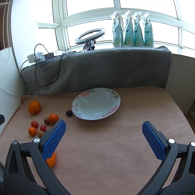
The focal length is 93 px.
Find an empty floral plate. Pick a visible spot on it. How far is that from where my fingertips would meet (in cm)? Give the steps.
Where the fingertips would meet: at (104, 120), depth: about 12.9 cm
Empty floral plate: at (96, 104), depth: about 36.1 cm
Forward = object depth - fingertip depth = 36.1 - 12.9 = 23.2 cm
Right of the fingertips: about -2.8 cm
Down from the fingertips: about 0.0 cm
Straight-line distance = sqrt(forward^2 + right^2 + down^2) = sqrt(23.2^2 + (-2.8)^2 + 0.0^2) = 23.4 cm
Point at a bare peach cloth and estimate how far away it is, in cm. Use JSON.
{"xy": [110, 142], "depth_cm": 22.3}
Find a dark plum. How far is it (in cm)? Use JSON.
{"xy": [69, 113], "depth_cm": 32.5}
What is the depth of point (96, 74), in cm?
37.7
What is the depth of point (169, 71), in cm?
33.8
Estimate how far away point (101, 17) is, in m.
0.791
